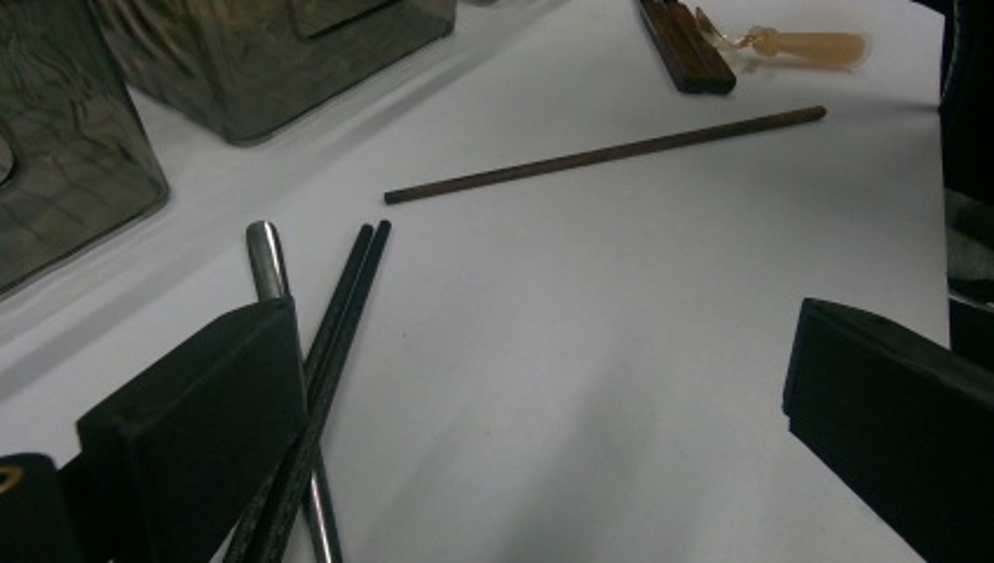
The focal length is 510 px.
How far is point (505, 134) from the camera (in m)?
0.230
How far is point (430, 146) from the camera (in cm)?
21.7
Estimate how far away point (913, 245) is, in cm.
22.1
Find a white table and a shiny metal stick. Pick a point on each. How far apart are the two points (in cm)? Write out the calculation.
White table: pixel (563, 308), depth ≈ 17.2 cm
Shiny metal stick: pixel (268, 261), depth ≈ 16.7 cm
Offset in the image plane ≈ 9.9 cm
Depth offset = 17.2 - 16.7 = 0.5 cm
Total distance = √(offset in the image plane² + depth offset²) = √(9.9² + 0.5²) = 9.9 cm
